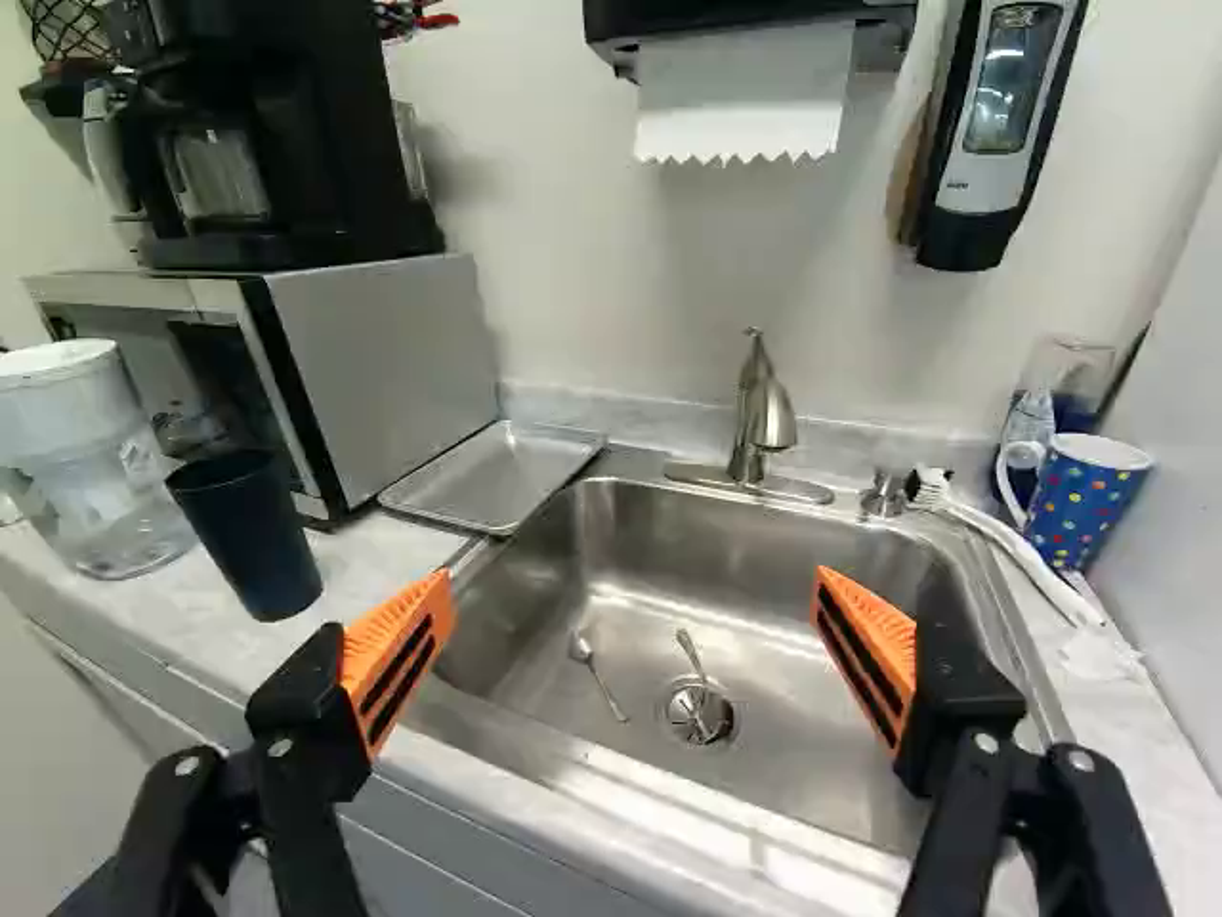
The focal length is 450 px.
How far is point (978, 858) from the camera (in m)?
0.08
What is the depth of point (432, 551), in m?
0.57
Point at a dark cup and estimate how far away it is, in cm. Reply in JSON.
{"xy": [231, 495], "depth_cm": 40.4}
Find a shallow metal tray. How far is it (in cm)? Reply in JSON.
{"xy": [499, 476], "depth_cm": 73.3}
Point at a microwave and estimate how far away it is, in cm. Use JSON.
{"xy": [354, 371], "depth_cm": 57.2}
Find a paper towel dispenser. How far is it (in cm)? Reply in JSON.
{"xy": [617, 27], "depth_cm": 40.8}
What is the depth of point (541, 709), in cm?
61.3
